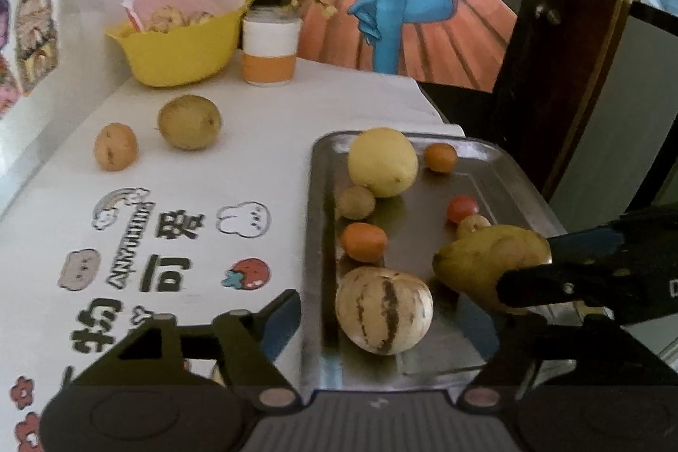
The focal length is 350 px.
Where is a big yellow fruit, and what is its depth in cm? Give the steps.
Position in the image: (383, 162)
Edge pixels: (348, 167), (417, 157)
Size in pixels = sqrt((417 - 348)^2 + (167 - 157)^2) = 70 px
Real size ≈ 5.5 cm
Distance from the camera = focal length * real size / size in pixels = 350 * 5.5 / 70 = 27.5 cm
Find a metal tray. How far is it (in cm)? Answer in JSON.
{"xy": [446, 359], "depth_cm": 18.3}
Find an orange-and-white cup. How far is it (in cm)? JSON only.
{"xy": [270, 28], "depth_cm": 38.9}
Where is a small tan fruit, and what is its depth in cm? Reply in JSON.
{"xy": [116, 147], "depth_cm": 24.0}
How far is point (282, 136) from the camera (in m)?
0.345
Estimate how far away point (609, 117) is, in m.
0.653
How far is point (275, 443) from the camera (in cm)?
4.5
